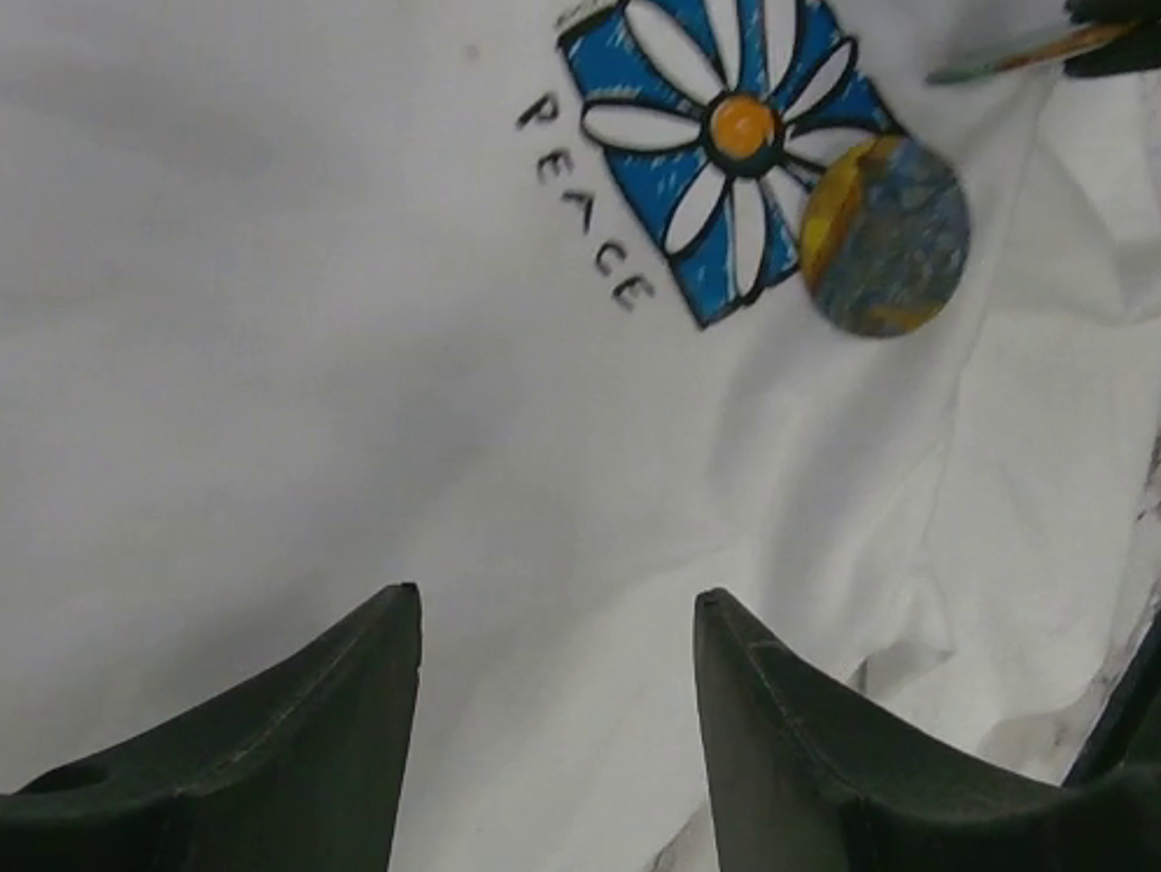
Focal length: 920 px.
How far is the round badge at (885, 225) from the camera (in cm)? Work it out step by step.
Actual size ≈ 5.1 cm
Endpoints: (885, 138), (885, 336)
Apparent size = 336 − 138 = 198 px
Depth = focal length × actual size ÷ apparent size = 920 × 5.1 ÷ 198 = 23.7 cm
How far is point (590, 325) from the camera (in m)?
0.204
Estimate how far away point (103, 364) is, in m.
0.154
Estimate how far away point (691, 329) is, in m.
0.219
